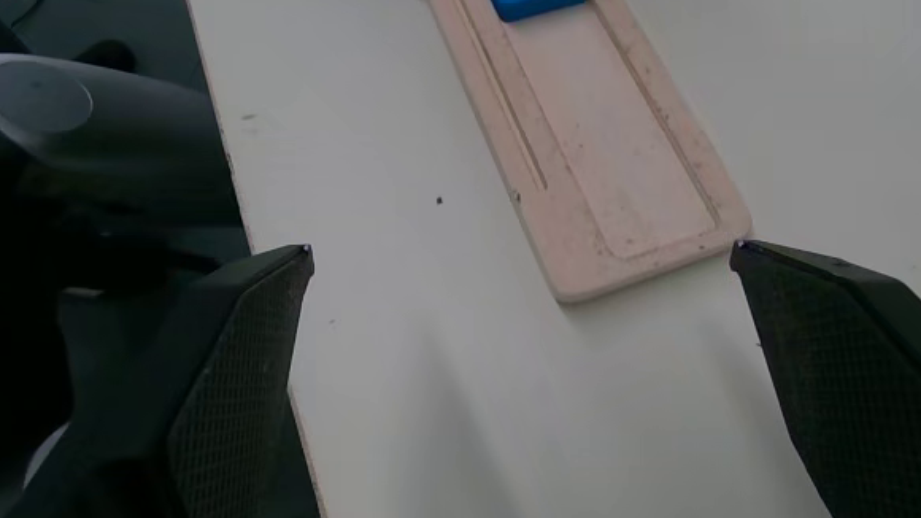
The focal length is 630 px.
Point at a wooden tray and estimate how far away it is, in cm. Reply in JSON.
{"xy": [621, 189], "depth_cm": 18.4}
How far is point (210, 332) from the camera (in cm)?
6.8
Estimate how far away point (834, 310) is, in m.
0.08
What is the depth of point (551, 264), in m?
0.17
